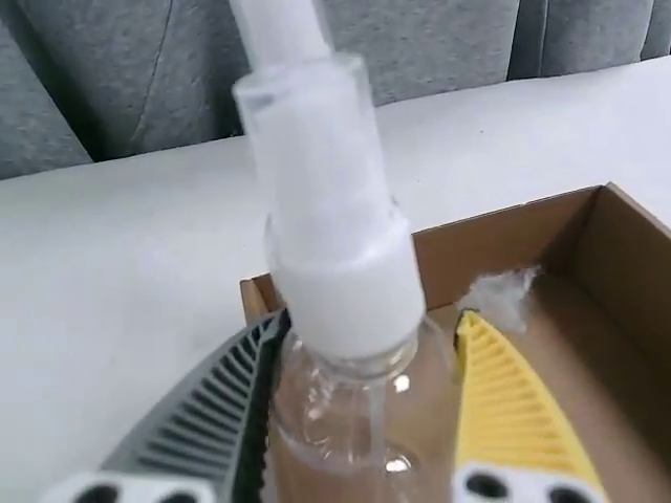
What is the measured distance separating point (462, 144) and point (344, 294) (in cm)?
24.9

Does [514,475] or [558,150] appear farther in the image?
[558,150]

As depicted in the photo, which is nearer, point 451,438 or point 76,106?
point 451,438

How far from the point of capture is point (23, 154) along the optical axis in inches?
12.20

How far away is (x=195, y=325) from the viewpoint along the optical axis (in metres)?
0.218

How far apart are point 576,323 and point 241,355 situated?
15.5 cm

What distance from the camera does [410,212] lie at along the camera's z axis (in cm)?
26.8

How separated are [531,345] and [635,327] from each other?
44 millimetres

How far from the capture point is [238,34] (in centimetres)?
29.5

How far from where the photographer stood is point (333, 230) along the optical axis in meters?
0.091

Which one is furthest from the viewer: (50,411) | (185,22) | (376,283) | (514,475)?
(185,22)

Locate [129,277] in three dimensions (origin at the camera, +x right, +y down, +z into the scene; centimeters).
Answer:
(-10.6, 1.3, 24.3)

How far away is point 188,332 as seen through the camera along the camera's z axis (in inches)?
8.46

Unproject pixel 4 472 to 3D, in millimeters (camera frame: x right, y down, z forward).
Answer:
(-122, 81, 173)

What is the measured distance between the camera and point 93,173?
31.4 cm

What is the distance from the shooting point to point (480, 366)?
0.350 feet

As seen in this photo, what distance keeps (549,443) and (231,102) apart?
0.999ft

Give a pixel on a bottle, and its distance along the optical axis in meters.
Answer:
[336, 420], 0.107 meters
